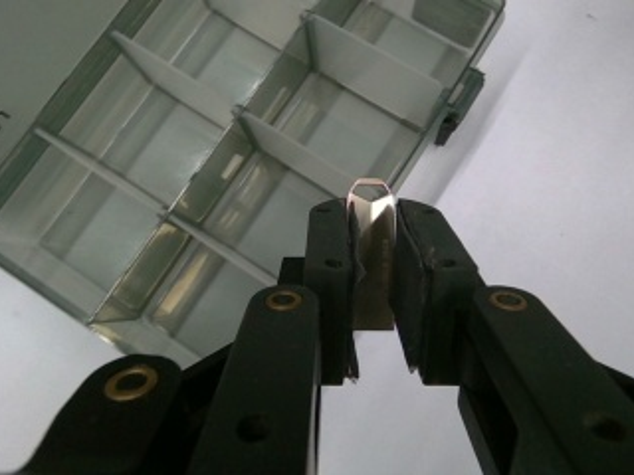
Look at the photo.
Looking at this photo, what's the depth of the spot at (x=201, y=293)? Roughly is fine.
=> Around 20 cm
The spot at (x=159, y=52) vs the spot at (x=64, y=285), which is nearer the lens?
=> The spot at (x=64, y=285)
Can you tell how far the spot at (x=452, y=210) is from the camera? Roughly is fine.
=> Around 20 cm
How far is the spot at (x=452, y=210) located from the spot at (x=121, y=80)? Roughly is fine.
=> Around 17 cm
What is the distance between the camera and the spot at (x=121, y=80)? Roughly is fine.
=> Around 21 cm
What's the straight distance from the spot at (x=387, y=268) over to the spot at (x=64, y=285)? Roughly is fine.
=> Around 13 cm
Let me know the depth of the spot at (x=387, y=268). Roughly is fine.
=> Around 9 cm
